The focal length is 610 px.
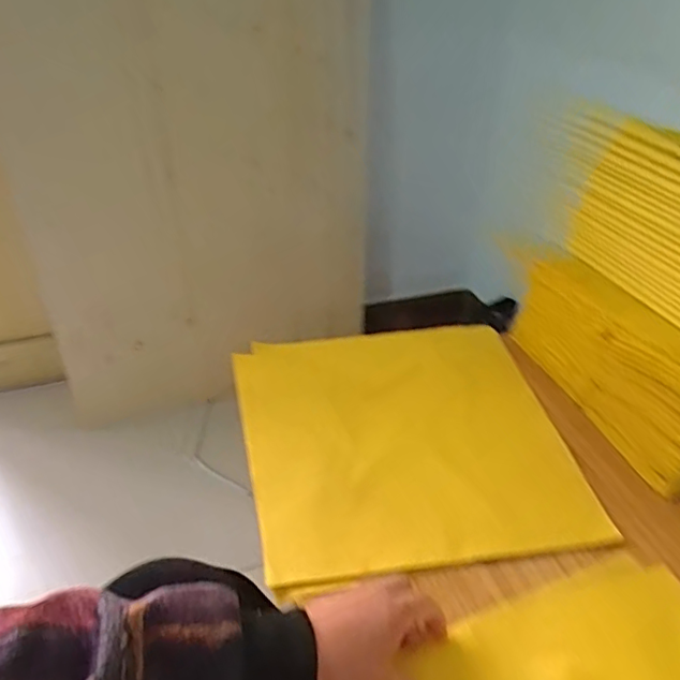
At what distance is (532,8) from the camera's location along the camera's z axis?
1.130m

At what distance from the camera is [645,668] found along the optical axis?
41.6 cm

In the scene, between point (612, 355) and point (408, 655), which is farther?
point (612, 355)

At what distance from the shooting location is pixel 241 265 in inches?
44.95

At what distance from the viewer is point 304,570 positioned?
47.9 cm

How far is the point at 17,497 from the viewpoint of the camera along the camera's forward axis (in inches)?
45.32

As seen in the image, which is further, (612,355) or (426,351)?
(426,351)

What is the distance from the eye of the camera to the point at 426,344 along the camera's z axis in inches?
27.35

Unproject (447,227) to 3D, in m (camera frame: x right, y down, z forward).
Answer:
(0.237, -0.246, 1.328)

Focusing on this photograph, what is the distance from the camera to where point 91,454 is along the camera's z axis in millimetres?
1170

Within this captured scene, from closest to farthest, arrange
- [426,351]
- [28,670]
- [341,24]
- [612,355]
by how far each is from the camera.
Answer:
[28,670]
[612,355]
[426,351]
[341,24]

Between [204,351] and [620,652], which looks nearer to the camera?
[620,652]

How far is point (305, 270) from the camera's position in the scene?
1.243 metres

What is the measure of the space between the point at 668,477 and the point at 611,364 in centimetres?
11.2

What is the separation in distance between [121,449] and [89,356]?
19.9cm

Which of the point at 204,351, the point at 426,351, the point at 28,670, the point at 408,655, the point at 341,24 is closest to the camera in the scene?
the point at 28,670

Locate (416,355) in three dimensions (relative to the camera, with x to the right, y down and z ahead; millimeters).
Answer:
(87, 18, 684)

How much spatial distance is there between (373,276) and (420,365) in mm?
699

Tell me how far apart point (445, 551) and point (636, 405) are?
0.732ft

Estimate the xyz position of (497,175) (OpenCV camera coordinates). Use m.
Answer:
(0.334, -0.350, 1.286)

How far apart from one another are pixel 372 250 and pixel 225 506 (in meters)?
0.613

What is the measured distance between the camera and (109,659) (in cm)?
30.2

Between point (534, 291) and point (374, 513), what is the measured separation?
1.047ft
